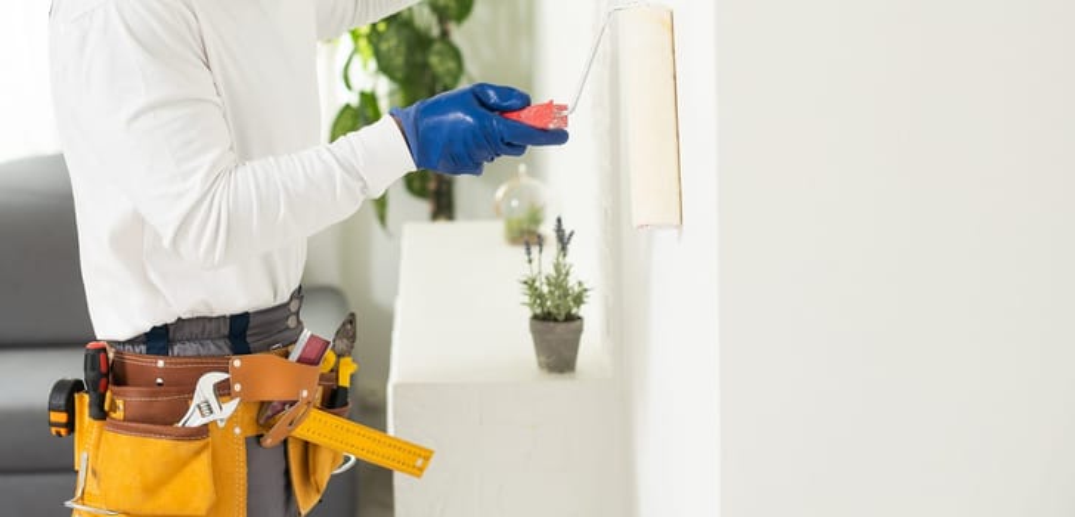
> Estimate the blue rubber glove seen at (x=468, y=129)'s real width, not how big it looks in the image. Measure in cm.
About 10.2 cm across.
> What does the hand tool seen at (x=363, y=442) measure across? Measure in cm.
About 4.3 cm, judging by the image.
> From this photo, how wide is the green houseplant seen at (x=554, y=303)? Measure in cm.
Looks like 9.2 cm.
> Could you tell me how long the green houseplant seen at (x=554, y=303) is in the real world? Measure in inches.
I'd say 9.3 in.
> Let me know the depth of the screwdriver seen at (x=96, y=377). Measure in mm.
Roughly 2539 mm.
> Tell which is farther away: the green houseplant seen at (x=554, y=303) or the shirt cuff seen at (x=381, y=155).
It's the green houseplant.
